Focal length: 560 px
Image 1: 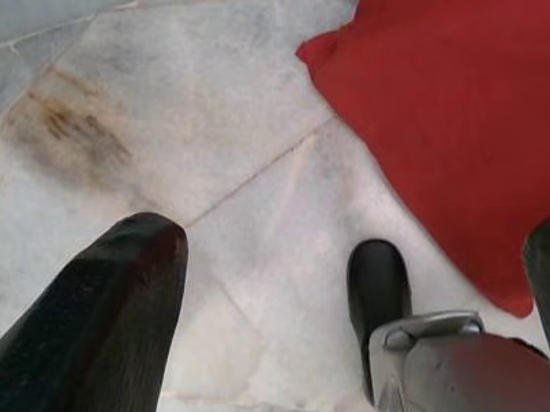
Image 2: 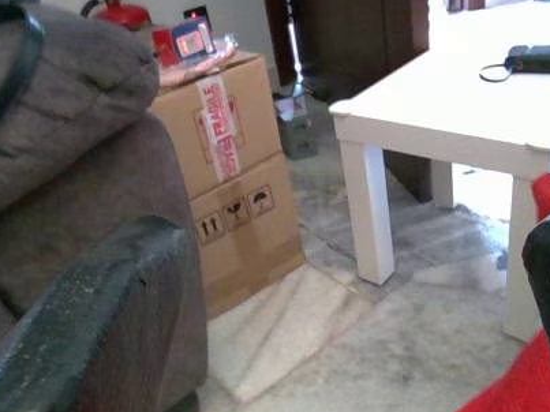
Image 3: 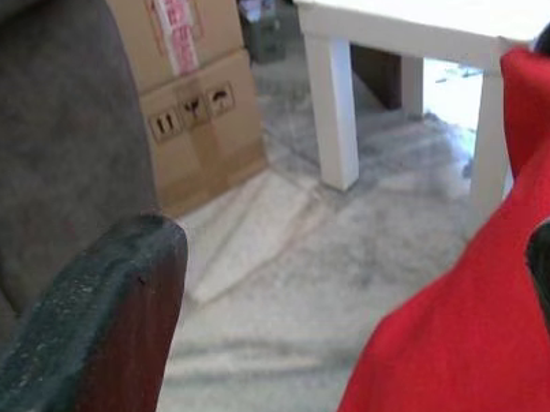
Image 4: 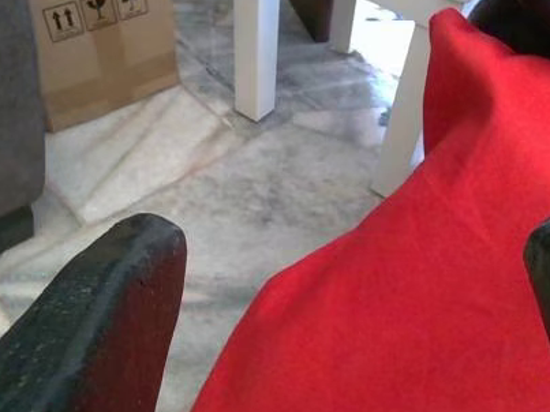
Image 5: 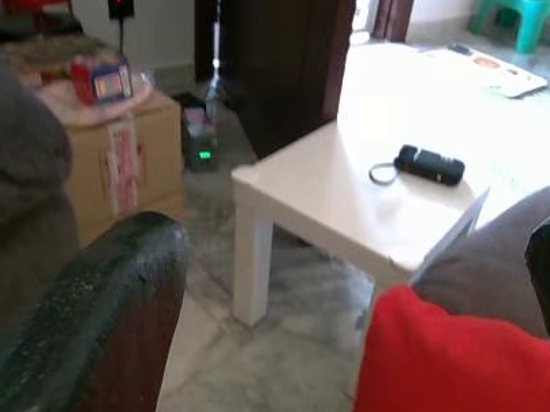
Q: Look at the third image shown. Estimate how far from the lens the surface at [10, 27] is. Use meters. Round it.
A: approximately 0.51 m
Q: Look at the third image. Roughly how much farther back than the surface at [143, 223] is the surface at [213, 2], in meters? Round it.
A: approximately 0.77 m
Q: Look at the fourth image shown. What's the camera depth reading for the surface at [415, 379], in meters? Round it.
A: approximately 0.27 m
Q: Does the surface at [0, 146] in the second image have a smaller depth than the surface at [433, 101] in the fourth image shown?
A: no
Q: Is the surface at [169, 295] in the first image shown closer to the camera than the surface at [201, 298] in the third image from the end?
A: yes
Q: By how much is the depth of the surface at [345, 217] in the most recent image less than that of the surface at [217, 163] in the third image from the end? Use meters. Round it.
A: 0.13 m
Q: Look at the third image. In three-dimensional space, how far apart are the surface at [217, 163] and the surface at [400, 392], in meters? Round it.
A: approximately 0.69 m
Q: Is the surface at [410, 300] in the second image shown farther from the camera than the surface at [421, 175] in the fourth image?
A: yes
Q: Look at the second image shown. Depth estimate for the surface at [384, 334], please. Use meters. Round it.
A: approximately 0.90 m
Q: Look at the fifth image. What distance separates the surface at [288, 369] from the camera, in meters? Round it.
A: approximately 1.03 m
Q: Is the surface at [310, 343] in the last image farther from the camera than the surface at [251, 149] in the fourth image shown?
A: yes
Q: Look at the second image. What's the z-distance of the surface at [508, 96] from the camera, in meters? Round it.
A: approximately 0.77 m
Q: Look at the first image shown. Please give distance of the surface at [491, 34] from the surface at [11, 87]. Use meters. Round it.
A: approximately 0.57 m
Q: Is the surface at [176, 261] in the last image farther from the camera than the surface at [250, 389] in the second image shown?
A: no
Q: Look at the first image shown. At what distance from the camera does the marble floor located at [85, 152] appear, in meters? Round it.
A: approximately 0.68 m
